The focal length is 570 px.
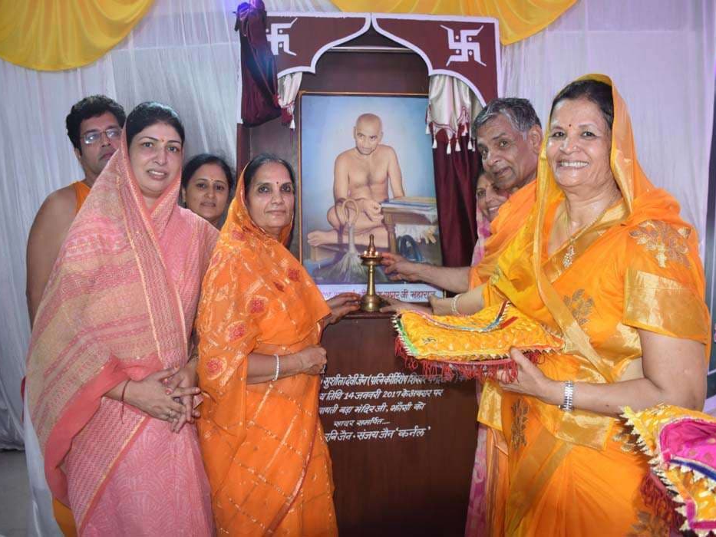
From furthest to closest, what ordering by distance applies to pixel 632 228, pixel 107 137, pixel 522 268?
pixel 107 137 > pixel 522 268 > pixel 632 228

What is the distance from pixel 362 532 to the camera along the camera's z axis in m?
2.96

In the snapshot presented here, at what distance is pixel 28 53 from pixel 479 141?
3229 mm

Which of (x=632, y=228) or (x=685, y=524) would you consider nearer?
(x=685, y=524)

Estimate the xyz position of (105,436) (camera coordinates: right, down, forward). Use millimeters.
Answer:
(-917, 612, 2093)

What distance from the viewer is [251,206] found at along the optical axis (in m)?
2.51

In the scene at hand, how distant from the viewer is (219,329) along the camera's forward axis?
2202 millimetres

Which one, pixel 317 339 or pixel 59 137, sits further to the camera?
pixel 59 137

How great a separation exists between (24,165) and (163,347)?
2893 mm

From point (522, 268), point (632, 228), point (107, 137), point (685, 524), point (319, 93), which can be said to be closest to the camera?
point (685, 524)

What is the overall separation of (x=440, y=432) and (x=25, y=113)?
12.0ft

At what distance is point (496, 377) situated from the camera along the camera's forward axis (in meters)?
1.75

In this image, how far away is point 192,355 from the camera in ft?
7.71

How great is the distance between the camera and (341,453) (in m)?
2.94

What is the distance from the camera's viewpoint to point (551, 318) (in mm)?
1819

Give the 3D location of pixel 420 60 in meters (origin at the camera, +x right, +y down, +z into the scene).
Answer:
(0.44, -1.48, 4.06)

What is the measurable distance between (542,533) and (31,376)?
75.2 inches

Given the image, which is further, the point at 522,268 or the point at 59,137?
the point at 59,137

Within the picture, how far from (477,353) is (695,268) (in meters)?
0.65

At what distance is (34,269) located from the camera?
2.89 m

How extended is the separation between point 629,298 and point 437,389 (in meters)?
1.52

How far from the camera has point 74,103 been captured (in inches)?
163

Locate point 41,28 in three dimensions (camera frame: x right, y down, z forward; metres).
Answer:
(-2.19, -1.67, 4.00)
